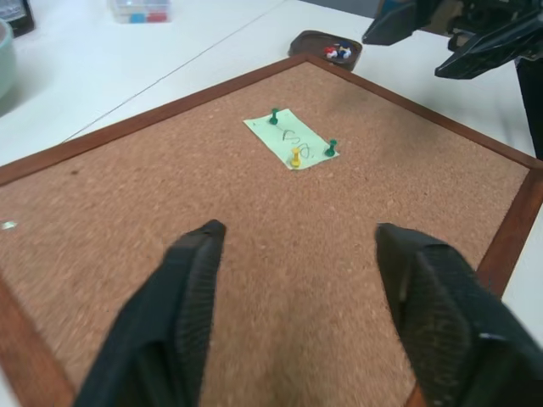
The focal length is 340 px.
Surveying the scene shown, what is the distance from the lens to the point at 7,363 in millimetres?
152

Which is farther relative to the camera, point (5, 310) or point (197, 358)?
point (5, 310)

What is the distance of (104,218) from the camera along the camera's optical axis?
21.4 centimetres

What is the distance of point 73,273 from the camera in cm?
18.6

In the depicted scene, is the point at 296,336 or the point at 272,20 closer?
the point at 296,336

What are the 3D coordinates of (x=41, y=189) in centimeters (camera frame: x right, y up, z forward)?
(-15.8, 1.1, 22.6)

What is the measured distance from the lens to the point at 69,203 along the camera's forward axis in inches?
8.65

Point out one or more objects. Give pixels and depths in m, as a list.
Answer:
- dark brown tray (298, 47): 0.447 m

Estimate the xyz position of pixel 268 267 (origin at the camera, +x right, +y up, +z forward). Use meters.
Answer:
(-0.002, -0.037, 0.200)

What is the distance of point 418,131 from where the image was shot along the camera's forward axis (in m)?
0.328

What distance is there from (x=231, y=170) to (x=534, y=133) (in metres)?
0.365

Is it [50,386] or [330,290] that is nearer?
[50,386]

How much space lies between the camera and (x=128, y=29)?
0.460 m

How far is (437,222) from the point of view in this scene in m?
0.241

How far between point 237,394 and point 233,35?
47.7cm

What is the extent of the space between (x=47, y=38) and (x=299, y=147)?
1.216 feet

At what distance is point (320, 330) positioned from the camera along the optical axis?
177 mm

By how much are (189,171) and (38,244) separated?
107 millimetres
